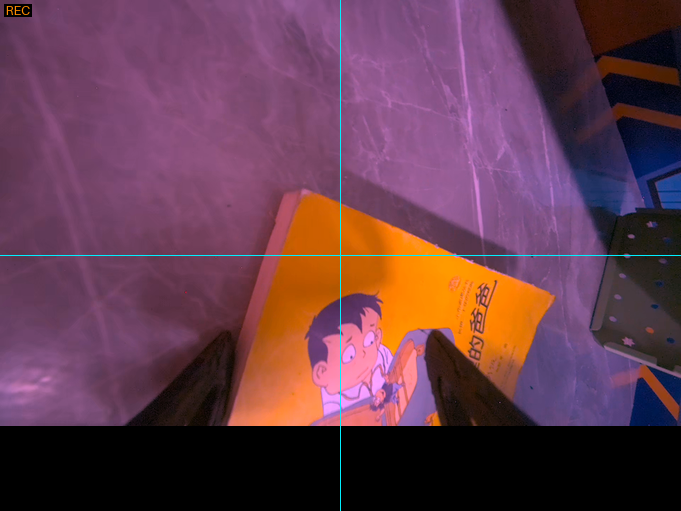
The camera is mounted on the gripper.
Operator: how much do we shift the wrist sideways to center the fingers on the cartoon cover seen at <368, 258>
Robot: Right 17 mm.
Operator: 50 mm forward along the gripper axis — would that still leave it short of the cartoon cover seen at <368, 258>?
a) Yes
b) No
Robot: b) No
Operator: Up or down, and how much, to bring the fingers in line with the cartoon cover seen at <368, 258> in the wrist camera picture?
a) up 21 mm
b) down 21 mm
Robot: a) up 21 mm
